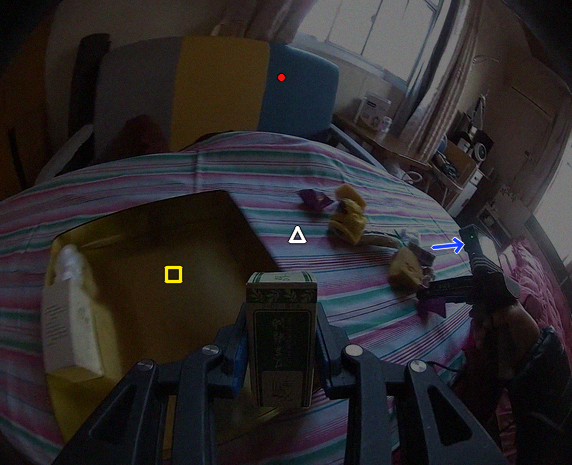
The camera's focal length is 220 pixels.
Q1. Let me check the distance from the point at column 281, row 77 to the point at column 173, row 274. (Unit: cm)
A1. 92.8 centimetres

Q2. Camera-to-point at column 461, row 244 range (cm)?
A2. 55.7 centimetres

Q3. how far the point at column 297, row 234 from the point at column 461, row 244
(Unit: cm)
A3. 61.4 centimetres

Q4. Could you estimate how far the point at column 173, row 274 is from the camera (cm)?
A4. 25.4 centimetres

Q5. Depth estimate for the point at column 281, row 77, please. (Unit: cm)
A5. 73.8 centimetres

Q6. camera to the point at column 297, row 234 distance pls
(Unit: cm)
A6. 36.1 centimetres

